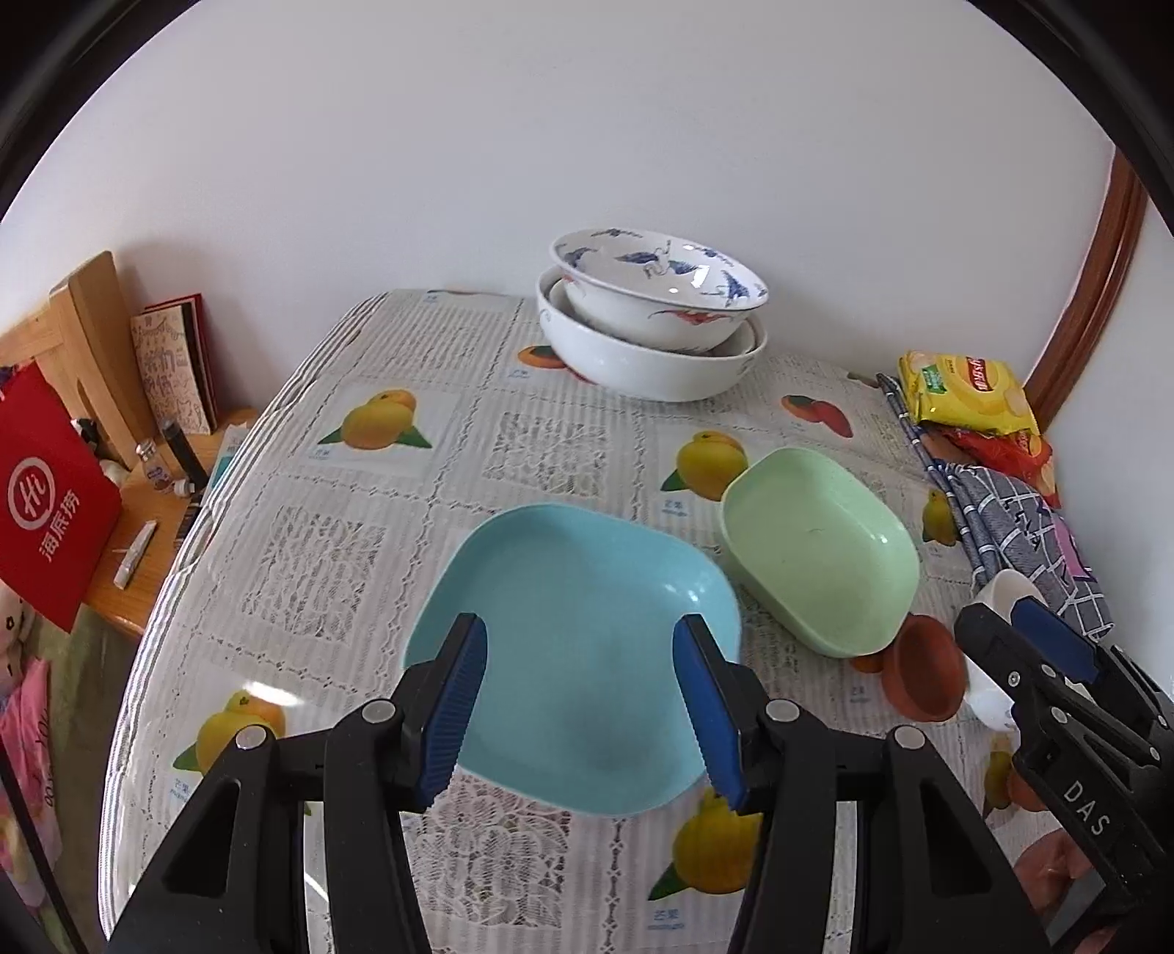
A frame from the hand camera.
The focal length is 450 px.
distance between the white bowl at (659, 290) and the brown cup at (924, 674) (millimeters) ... 396
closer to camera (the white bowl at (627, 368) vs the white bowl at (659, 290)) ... white bowl at (627, 368)
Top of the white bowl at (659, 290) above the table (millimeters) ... 100
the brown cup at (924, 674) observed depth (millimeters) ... 209
